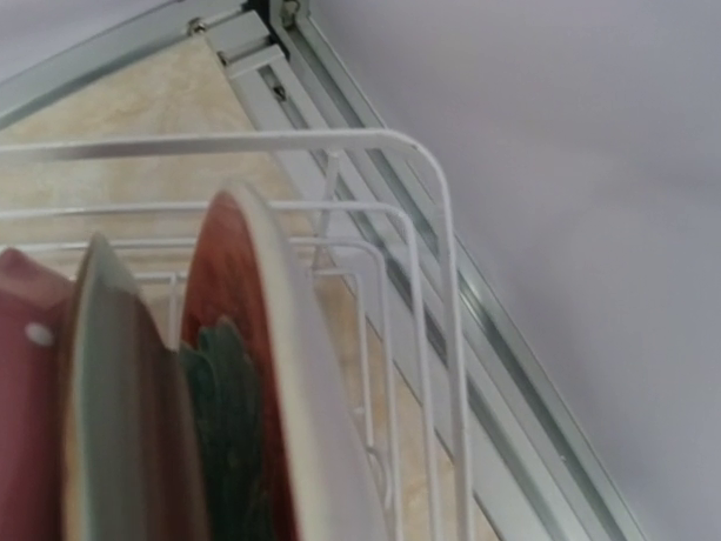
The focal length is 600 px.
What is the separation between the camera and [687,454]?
0.231 metres

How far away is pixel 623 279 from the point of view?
224mm

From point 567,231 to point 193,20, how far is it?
24.6cm

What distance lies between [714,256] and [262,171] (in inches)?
8.28

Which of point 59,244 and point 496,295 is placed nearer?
point 59,244

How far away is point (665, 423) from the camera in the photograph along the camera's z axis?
236 millimetres

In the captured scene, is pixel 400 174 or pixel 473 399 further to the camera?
pixel 400 174

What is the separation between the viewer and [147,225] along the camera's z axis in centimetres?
28.2

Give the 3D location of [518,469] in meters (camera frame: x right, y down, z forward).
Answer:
(0.077, 0.098, 0.281)

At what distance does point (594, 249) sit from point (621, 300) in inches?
0.91

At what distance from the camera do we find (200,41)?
31.7 cm

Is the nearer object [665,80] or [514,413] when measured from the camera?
[665,80]

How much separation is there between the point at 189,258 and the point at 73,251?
0.058 metres

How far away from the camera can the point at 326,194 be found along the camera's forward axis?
1.000ft

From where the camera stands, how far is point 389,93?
1.076ft

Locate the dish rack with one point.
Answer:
[442,224]

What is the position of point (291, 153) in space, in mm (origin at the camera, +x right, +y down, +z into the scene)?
(-37, -62, 315)

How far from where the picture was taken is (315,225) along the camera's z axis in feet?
0.975
